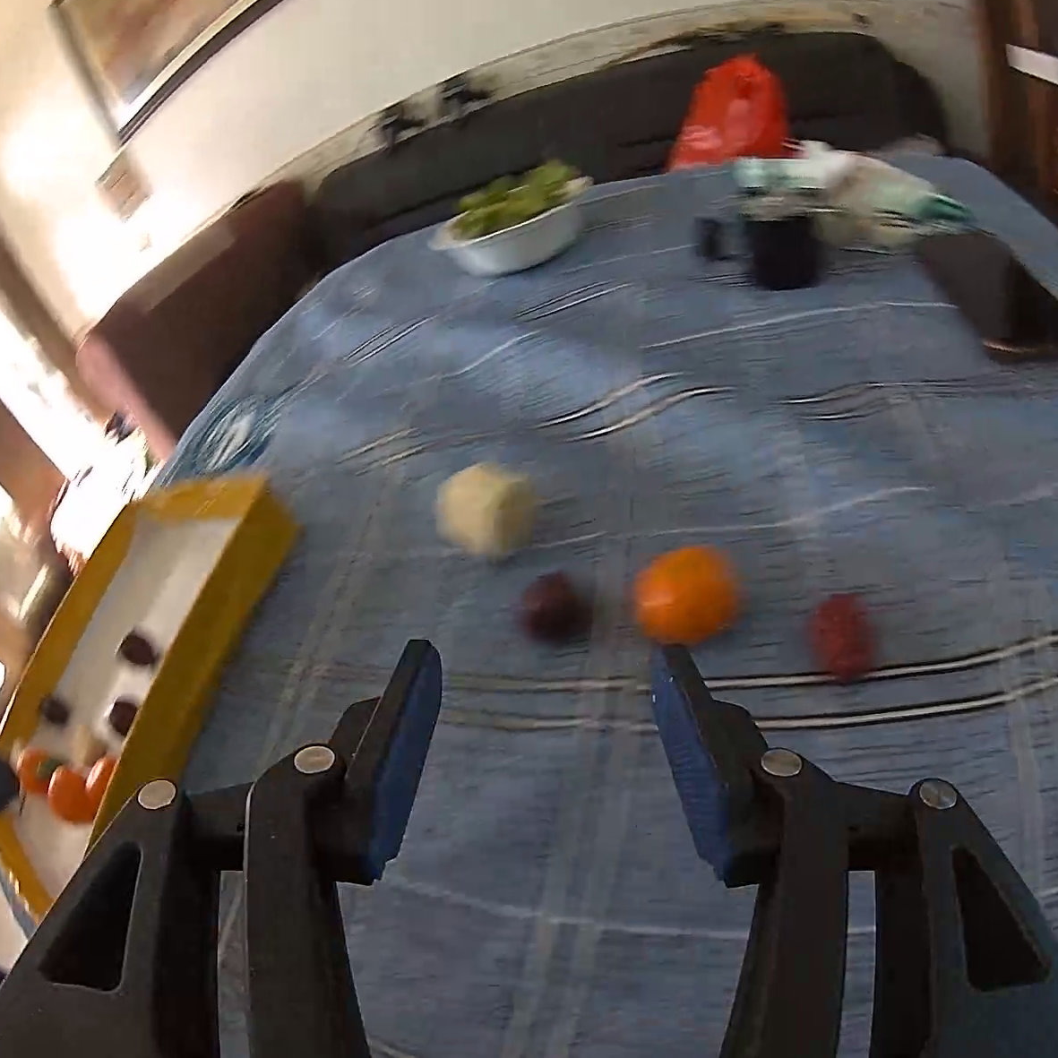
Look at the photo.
How far should the jaws open to grab the orange at pixel [687, 598]?
[A] 6 centimetres
[B] 4 centimetres
[C] 2 centimetres
Answer: B
What distance is there between the orange at pixel [687, 598] and the phone at pixel [971, 283]?
[A] 57 centimetres
[B] 28 centimetres
Answer: B
Of the orange at pixel [687, 598] and the phone, which one is farther from the camera?
[A] the phone
[B] the orange
Answer: A
